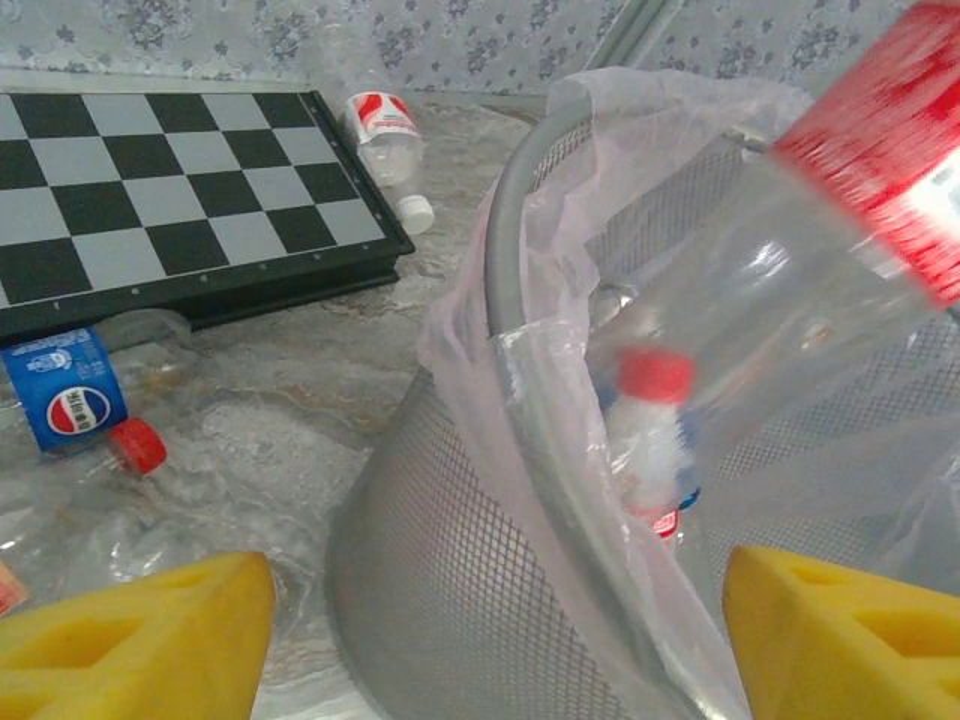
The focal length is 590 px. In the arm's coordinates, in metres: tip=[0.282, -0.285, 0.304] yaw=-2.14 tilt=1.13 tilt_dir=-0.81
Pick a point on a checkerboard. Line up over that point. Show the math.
Checkerboard: at (218, 209)
Where the gripper would land: (247, 719)
Offset right in the image: about -0.094 m
Offset up in the image: about 0.294 m
Image right, in the arm's axes = (cos(yaw), sin(yaw)) = (cos(-2.14), sin(-2.14)) = (-0.539, -0.842)
Image up, in the arm's axes = (-sin(yaw), cos(yaw)) = (0.842, -0.539)
Move = offset right * image right + offset up * image up = -0.094 * (-0.539, -0.842) + 0.294 * (0.842, -0.539) = (0.298, -0.079) m
Goal = tip + move = (0.282, -0.285) + (0.298, -0.079) = (0.580, -0.364) m
Length of the move = sqrt(0.298^2 + (-0.079)^2) = 0.308 m
Lined up before moving (within 0.02 m)? 0.308 >= 0.02, so no
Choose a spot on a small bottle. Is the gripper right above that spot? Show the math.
Small bottle: at (75, 383)
Where the gripper would land: (247, 719)
Offset right in the image: about -0.122 m
Offset up in the image: about 0.135 m
Image right, in the arm's axes = (cos(yaw), sin(yaw)) = (cos(-2.14), sin(-2.14)) = (-0.539, -0.842)
Image up, in the arm's axes = (-sin(yaw), cos(yaw)) = (0.842, -0.539)
Move = offset right * image right + offset up * image up = -0.122 * (-0.539, -0.842) + 0.135 * (0.842, -0.539) = (0.179, 0.030) m
Goal = tip + move = (0.282, -0.285) + (0.179, 0.030) = (0.461, -0.255) m
Length of the move = sqrt(0.179^2 + 0.030^2) = 0.181 m
Lined up (within 0.02 m)? 0.181 >= 0.02, so no
